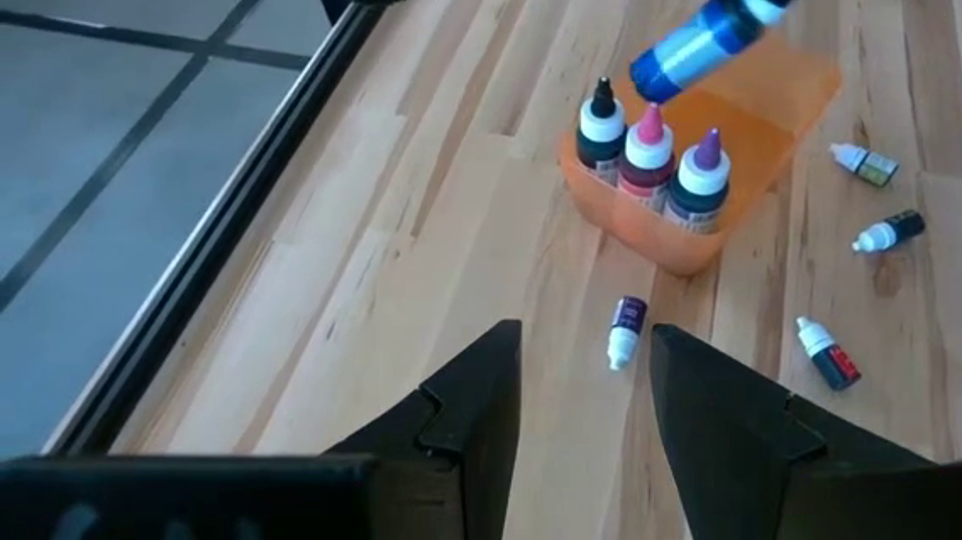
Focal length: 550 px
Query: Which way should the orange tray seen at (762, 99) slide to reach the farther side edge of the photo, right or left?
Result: Left.
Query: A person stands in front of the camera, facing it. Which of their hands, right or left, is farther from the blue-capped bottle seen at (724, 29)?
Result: Right.
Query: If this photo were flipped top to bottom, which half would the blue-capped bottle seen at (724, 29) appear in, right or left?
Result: Right.
